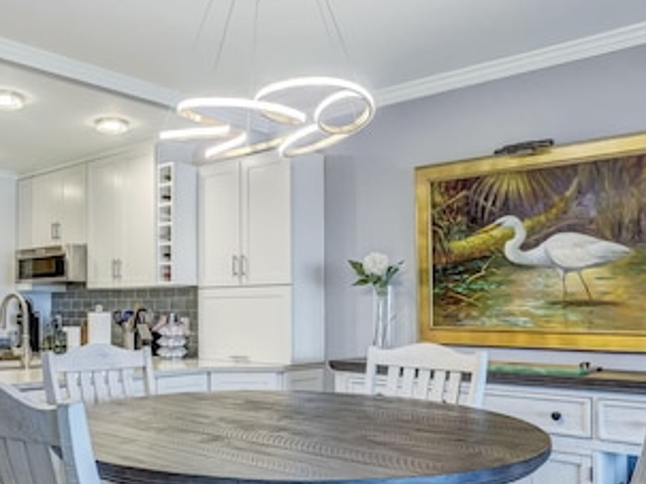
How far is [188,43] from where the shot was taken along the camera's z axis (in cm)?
300

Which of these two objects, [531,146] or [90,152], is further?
[90,152]

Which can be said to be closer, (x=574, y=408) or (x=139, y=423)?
(x=139, y=423)

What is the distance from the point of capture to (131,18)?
270 centimetres

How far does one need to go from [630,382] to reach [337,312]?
161 cm

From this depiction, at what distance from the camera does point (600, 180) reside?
10.6ft

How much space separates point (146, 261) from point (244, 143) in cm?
188

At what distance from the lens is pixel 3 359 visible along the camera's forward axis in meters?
3.88

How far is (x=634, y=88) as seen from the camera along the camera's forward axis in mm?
3223

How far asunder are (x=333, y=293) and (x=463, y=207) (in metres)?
0.87

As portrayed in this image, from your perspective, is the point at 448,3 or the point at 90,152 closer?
the point at 448,3

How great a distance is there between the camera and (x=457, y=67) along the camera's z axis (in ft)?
11.6

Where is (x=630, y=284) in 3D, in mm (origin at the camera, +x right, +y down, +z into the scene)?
(1255, 195, 3125)

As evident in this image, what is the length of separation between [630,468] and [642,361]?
45 centimetres

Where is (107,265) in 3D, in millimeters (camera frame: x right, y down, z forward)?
(-1433, 153, 4350)

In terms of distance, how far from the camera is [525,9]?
2.93 meters

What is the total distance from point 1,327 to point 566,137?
10.6 feet

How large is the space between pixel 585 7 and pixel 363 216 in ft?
4.71

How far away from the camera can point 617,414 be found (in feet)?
8.89

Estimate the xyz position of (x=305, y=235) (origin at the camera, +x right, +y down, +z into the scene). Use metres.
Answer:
(-0.11, -0.03, 3.85)

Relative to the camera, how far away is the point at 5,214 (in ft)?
16.3

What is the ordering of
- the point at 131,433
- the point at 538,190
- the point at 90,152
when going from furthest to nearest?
1. the point at 90,152
2. the point at 538,190
3. the point at 131,433

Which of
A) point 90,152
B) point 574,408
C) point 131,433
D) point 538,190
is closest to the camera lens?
point 131,433
